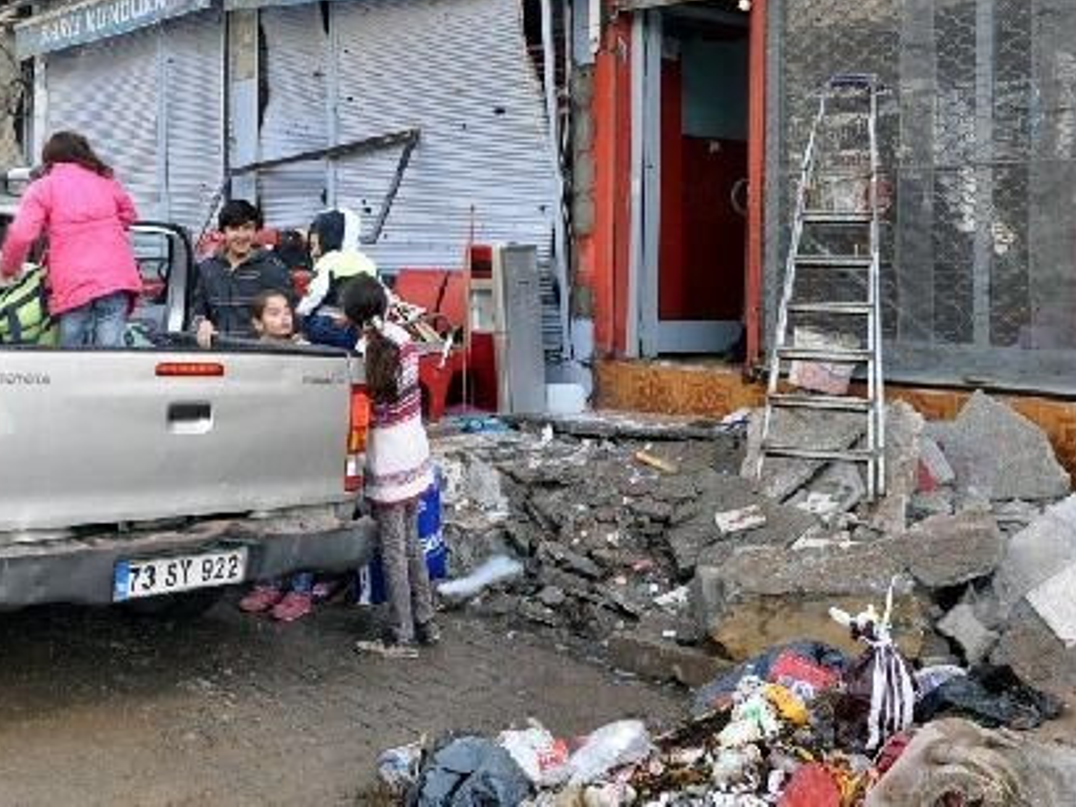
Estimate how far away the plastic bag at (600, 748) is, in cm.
390.6
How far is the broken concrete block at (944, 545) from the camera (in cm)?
518.4
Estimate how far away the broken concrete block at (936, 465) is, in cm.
624.2
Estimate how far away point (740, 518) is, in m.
6.14
